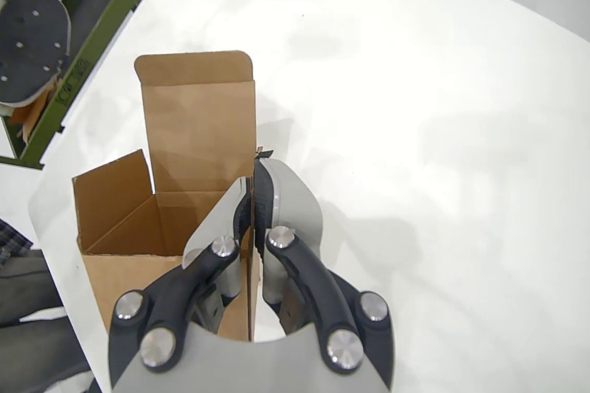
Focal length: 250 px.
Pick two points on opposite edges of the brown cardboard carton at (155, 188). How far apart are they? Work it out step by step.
Real size ≈ 15.8 cm
Edges: (97, 301), (228, 51)
Apparent size = √((228 - 97)² + (301 - 51)²) = 282 px
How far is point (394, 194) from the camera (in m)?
0.199
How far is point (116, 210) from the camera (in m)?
0.149
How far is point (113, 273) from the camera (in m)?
0.119
